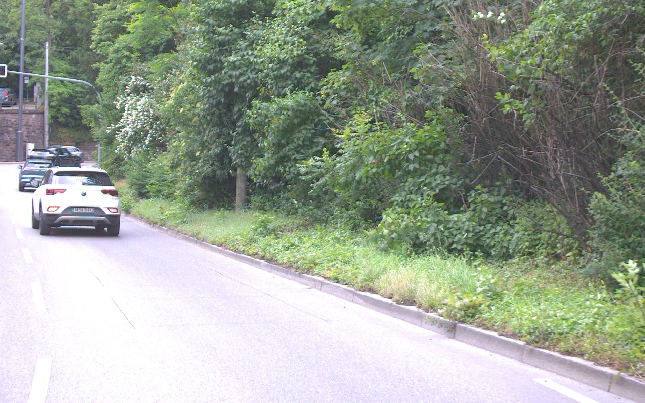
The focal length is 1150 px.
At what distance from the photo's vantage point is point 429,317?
11429 mm

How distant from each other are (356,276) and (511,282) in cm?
228

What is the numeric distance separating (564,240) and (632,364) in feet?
19.7

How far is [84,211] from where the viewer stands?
80.9 feet

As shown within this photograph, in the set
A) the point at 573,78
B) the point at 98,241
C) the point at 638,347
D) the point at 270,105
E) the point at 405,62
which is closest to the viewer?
the point at 638,347

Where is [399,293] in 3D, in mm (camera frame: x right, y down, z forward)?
(879, 1049, 12737)

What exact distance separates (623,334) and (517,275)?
16.4 feet

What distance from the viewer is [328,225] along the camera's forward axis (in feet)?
68.3

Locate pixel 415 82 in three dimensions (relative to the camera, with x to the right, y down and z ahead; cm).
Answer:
(168, -202, 2041)

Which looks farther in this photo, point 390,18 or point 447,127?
point 390,18

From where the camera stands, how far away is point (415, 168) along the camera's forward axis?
15989 millimetres

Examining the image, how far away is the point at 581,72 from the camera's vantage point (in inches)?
504

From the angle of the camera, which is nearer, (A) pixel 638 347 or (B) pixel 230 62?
(A) pixel 638 347

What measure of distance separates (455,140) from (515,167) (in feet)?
7.08

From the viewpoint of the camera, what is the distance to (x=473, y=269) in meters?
12.4

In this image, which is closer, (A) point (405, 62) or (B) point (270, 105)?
(A) point (405, 62)

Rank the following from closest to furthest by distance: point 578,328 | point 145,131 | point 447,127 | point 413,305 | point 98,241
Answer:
point 578,328 < point 413,305 < point 447,127 < point 98,241 < point 145,131

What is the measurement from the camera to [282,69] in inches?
871

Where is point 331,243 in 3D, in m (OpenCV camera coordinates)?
(0.16, 0.71, 17.84)

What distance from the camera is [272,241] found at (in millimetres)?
18651

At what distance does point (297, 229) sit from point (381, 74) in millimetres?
4248

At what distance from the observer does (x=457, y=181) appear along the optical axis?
51.3ft

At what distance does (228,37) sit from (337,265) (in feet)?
31.7
